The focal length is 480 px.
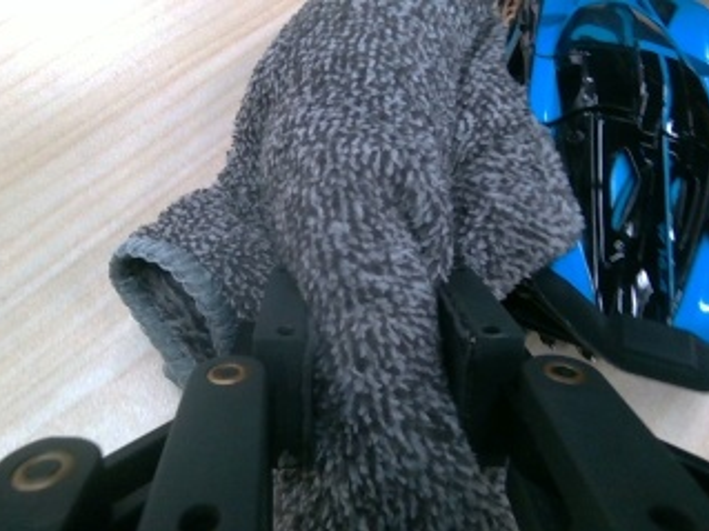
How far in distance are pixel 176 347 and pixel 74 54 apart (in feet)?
0.342

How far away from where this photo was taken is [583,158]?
124 millimetres

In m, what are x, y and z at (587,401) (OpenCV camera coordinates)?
(0.030, 0.017, 0.063)

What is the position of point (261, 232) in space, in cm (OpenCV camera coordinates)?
(-2.0, -0.7, 10.0)

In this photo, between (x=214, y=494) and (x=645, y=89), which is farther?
(x=645, y=89)

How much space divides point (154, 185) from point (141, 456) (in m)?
0.088

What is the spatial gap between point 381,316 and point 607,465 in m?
0.034

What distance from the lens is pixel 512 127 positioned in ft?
0.326

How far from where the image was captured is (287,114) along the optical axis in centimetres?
8.6

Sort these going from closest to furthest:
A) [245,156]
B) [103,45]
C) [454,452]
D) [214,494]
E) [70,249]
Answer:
[214,494]
[454,452]
[245,156]
[70,249]
[103,45]

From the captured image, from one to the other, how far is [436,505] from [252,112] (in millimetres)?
76

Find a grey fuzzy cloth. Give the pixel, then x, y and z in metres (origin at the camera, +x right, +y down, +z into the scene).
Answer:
(385,167), at (0.005, -0.016, 0.081)

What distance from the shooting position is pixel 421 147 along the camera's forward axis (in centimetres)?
8.4

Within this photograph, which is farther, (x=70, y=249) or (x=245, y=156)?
(x=70, y=249)

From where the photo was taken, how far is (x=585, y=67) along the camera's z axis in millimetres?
135

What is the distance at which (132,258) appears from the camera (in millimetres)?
92

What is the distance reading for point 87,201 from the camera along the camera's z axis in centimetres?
12.6

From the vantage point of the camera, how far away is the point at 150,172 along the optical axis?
13.2 centimetres

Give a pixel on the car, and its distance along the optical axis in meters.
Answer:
[652,167], 0.123 meters
